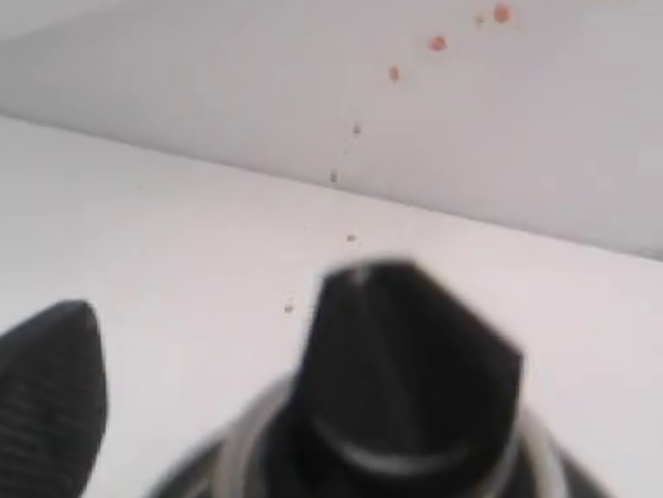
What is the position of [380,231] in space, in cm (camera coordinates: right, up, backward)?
(2.2, 0.8, -38.2)

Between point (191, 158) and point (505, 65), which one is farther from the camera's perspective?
point (191, 158)

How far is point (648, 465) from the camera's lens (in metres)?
0.277

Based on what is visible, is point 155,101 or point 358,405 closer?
point 358,405

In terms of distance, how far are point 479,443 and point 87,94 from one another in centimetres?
39.9

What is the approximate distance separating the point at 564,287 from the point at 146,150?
220 mm

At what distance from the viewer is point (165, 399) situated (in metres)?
0.299

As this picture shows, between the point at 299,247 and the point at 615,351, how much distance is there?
0.447 ft

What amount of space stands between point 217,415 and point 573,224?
0.178 metres

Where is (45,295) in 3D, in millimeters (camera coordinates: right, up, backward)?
(-110, -17, -344)

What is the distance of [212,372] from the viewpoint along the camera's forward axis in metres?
0.310

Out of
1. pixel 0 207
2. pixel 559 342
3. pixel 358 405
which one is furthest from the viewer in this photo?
pixel 0 207

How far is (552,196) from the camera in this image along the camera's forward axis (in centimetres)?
37.0

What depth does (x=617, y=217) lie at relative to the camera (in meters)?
0.365

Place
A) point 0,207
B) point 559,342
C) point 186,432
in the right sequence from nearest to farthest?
point 186,432, point 559,342, point 0,207

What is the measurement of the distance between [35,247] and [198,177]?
0.083m

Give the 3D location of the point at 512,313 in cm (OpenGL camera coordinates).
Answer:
(7.2, -2.5, -33.8)

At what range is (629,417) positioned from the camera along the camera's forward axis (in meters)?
0.294

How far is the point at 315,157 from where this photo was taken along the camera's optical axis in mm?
406

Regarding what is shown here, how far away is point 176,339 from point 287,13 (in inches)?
5.69

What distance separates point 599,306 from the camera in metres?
0.342

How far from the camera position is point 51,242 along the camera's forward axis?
0.373 meters
